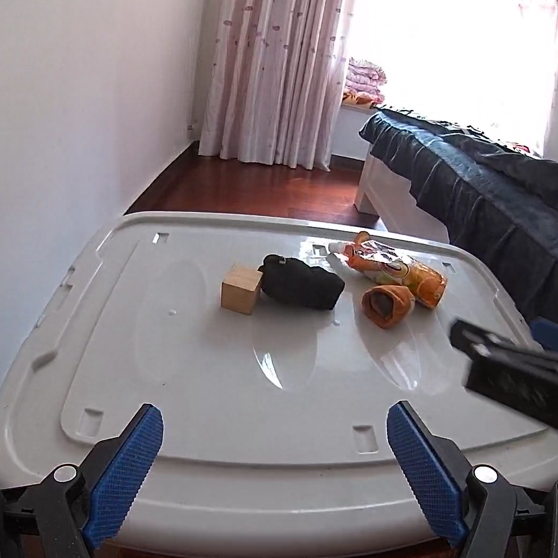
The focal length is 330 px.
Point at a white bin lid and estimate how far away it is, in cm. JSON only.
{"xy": [221, 393], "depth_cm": 26.8}
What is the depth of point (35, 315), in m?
0.579
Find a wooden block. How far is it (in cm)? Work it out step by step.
Position in the image: (241, 296)
Opposite edges: (233, 311), (247, 266)
Apparent size = √((247 - 233)² + (311 - 266)²) = 47 px
Real size ≈ 5.0 cm
Depth = focal length × real size / apparent size = 330 × 5.0 / 47 = 35.1 cm
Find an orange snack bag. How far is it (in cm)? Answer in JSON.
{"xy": [402, 271], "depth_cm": 38.4}
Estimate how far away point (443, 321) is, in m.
0.382
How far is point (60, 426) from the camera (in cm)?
21.4
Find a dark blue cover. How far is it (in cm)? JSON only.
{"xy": [514, 212], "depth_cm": 44.9}
